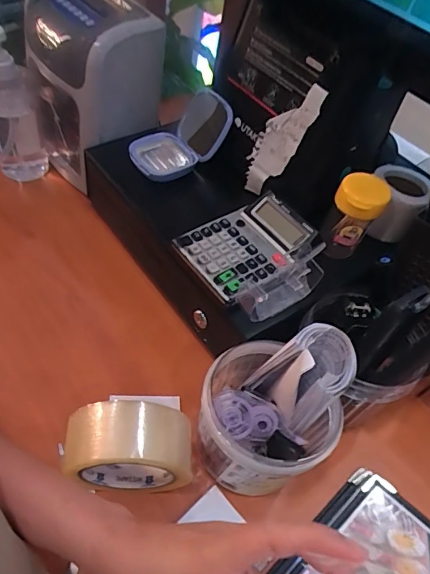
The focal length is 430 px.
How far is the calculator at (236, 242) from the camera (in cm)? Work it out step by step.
Edge pixels: (197, 274), (295, 214)
Physical size ~ 11.6 cm
Size in the image = sqrt((295 - 197)**2 + (274 - 214)**2) = 115 px
Distance = focal length * physical size / size in the image = 430 * 11.6 / 115 = 43.4 cm
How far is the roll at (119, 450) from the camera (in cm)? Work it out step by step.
Edge pixels: (63, 444), (191, 444)
Physical size ~ 11.1 cm
Size in the image = 191 - 63 = 128 px
Distance = focal length * physical size / size in the image = 430 * 11.1 / 128 = 37.3 cm
